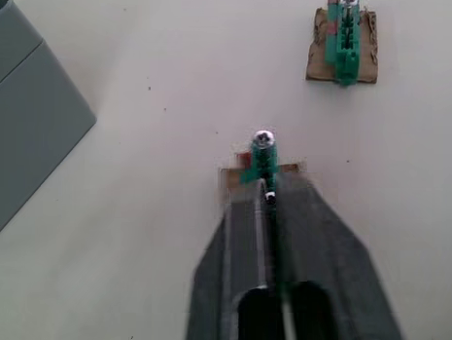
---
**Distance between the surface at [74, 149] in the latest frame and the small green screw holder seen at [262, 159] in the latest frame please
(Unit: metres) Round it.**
~0.07 m.

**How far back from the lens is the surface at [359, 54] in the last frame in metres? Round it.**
~0.13 m.

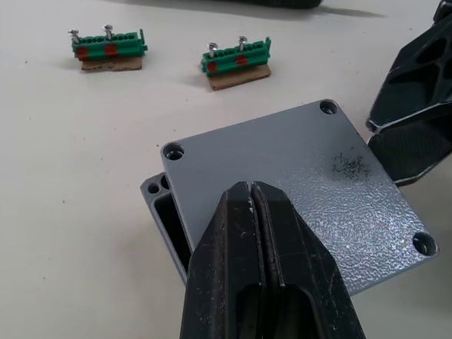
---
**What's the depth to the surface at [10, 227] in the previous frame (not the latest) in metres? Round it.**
~0.13 m.

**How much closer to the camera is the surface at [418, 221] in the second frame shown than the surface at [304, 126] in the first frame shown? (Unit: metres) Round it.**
0.03 m.

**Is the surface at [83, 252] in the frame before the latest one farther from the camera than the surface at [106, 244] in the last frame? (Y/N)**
N.

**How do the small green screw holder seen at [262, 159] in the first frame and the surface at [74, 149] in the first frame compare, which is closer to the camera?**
The small green screw holder seen at [262, 159] in the first frame.

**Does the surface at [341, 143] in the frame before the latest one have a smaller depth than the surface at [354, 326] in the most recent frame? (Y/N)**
N.

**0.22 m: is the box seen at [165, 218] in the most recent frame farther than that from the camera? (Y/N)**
N.

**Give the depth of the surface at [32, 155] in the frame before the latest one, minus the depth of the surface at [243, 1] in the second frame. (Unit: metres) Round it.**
-0.11 m.

